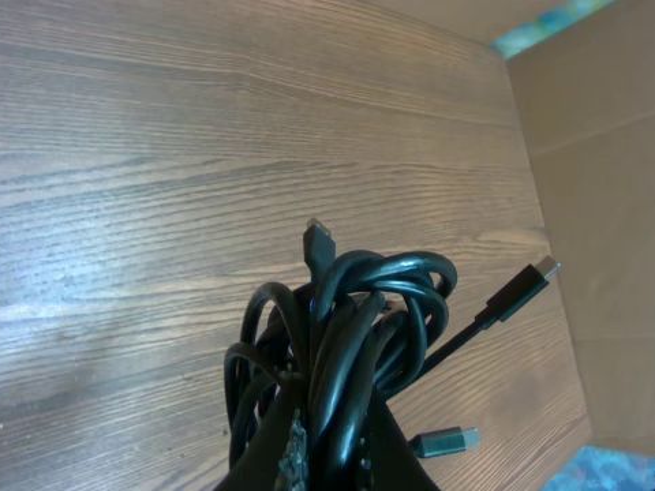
Prompt: Measured from the camera, is pixel (29, 205) farther than pixel (642, 108)? Reply YES or NO.
Response: NO

Prompt: So how far away from us is pixel (640, 153) in this picture, in centimetres? Tell me briefly.
Response: Around 75.7 centimetres.

Prompt: Could you check which is nearer to the camera, pixel (616, 72) or pixel (227, 292)? Answer in a sentence.
Response: Pixel (227, 292) sits closer.

